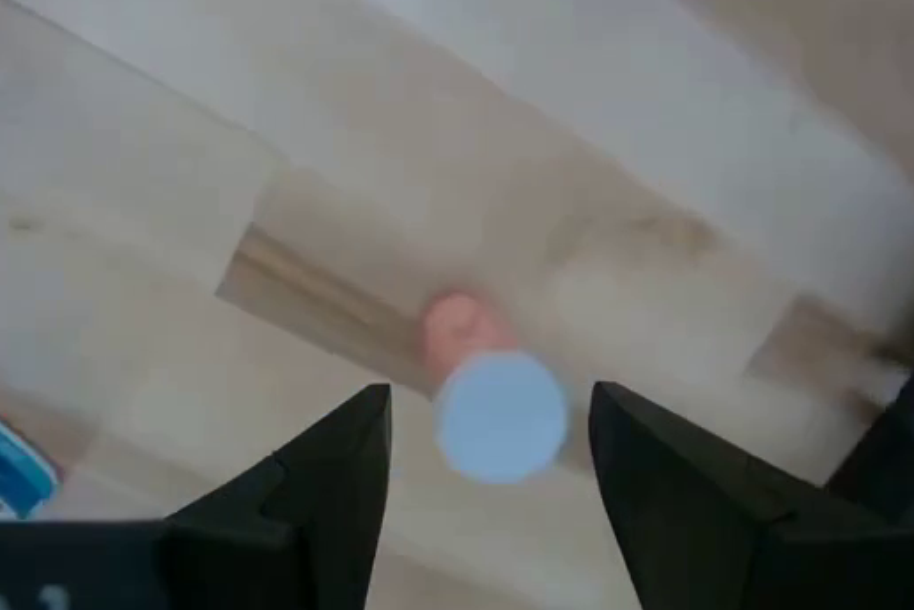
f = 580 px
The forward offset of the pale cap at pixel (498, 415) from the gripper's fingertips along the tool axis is 0.8 cm.
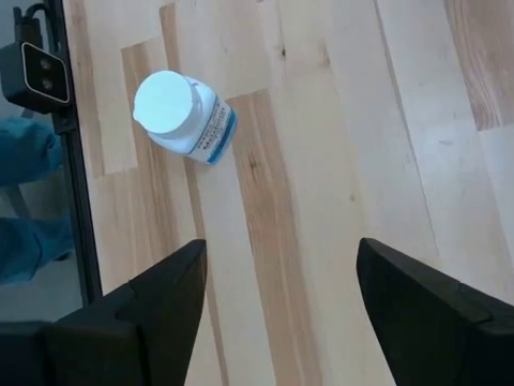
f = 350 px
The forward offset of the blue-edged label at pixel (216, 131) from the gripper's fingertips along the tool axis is 15.6 cm.
